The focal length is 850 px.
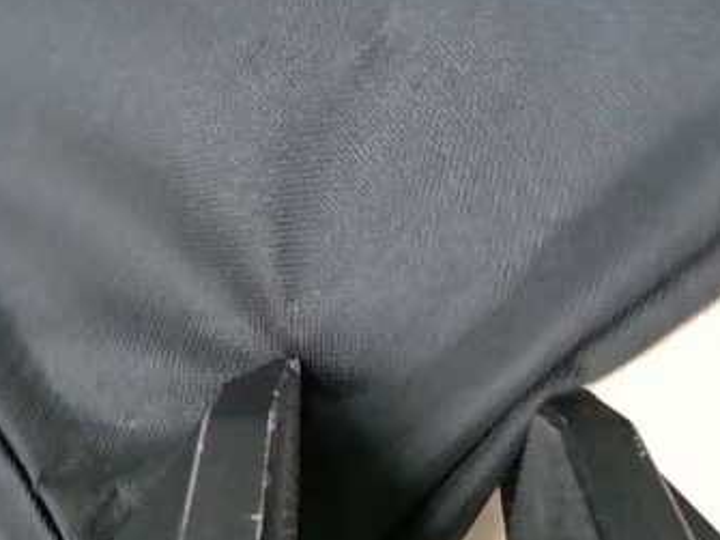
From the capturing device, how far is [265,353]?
3.77 inches

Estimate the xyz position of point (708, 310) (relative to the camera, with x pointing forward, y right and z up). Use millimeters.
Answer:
(93, 38, -5)

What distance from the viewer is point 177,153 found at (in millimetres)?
108

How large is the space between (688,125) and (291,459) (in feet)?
0.182

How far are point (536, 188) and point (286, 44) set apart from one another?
3.7 centimetres

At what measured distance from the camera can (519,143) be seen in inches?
3.88

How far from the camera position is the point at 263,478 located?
0.227 ft

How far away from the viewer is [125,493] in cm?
9.4

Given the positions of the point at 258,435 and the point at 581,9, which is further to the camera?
the point at 581,9

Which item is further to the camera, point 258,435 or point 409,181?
point 409,181

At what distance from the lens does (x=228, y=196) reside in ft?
0.342

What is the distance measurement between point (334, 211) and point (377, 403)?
24 mm

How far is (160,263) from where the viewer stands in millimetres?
106

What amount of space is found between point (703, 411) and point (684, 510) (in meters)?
0.026

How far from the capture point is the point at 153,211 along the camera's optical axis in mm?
108

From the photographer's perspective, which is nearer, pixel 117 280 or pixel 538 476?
pixel 538 476

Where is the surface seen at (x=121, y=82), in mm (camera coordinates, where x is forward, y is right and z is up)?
(114, -32, 25)

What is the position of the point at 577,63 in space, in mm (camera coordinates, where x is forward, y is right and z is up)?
(99, 25, 23)

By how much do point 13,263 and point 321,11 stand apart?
0.053 m

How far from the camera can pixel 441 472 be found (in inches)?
3.52
